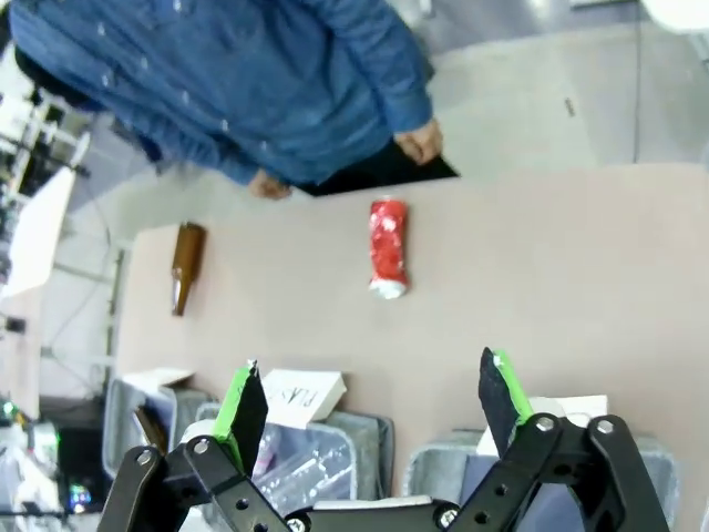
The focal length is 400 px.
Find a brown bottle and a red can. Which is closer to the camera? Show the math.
Brown bottle: pixel (191, 235), depth ≈ 76.1 cm
Red can: pixel (388, 216), depth ≈ 53.4 cm
Compare the depths: 53.4 < 76.1
Answer: red can
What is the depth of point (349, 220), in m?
0.621
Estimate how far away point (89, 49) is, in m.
0.374
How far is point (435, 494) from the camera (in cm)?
42.9
